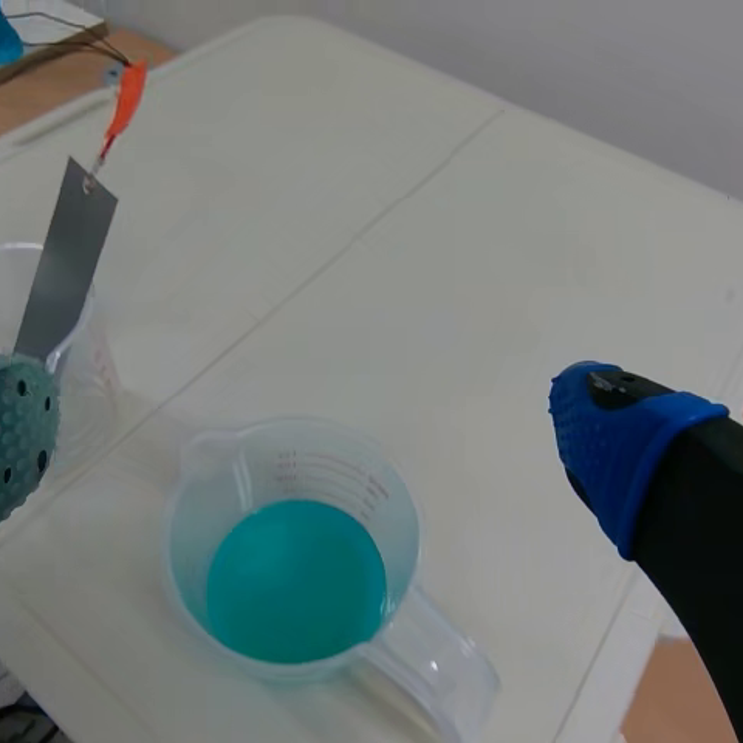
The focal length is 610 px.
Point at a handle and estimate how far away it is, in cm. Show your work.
Position in the image: (432, 661)
Edges: (410, 695), (469, 639)
Apparent span = √((469 - 410)² + (695 - 639)²) = 81 px
Real span ≈ 2.7 cm
Distance from the camera = focal length × real span / apparent span = 610 × 2.7 / 81 = 20.3 cm
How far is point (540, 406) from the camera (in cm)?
37.1
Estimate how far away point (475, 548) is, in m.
0.317
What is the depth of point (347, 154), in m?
0.496
